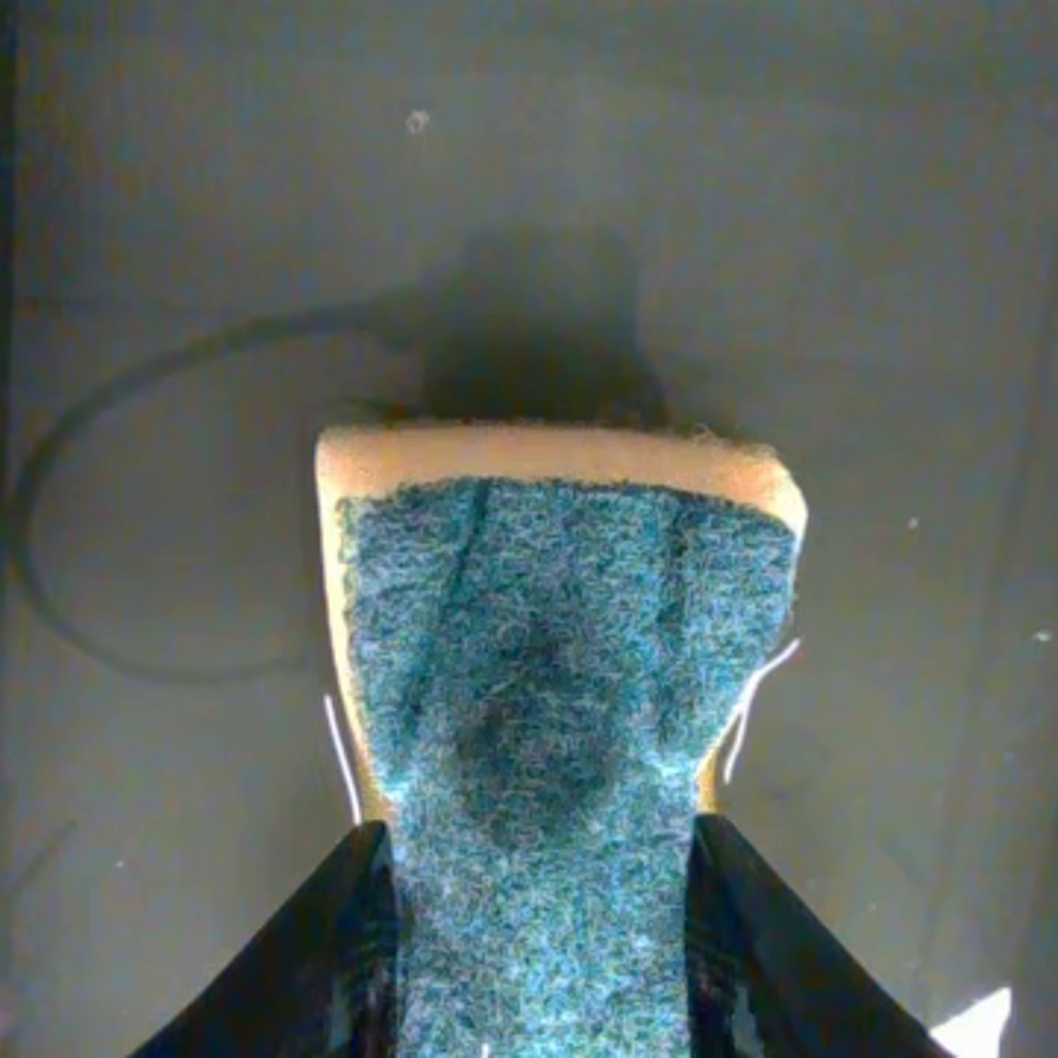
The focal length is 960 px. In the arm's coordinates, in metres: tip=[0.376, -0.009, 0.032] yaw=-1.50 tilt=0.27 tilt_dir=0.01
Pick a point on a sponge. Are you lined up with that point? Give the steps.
Sponge: at (562, 556)
Spot straight below the gripper: (540, 823)
Error right in the image ≈ 0.002 m
Error up in the image ≈ 0.030 m
Image right, in the arm's axes = (cos(yaw), sin(yaw)) = (cos(-1.50), sin(-1.50)) = (0.071, -0.997)
Image up, in the arm's axes = (-sin(yaw), cos(yaw)) = (0.997, 0.071)
Move = error right * image right + error up * image up = 0.002 * (0.071, -0.997) + 0.030 * (0.997, 0.071) = (0.030, 0.000) m
Target = tip + move = (0.376, -0.009) + (0.030, 0.000) = (0.406, -0.009) m
Distance to move = sqrt(0.030^2 + 0.000^2) = 0.030 m
Lined up (within 0.02 m)? 0.030 >= 0.02, so no
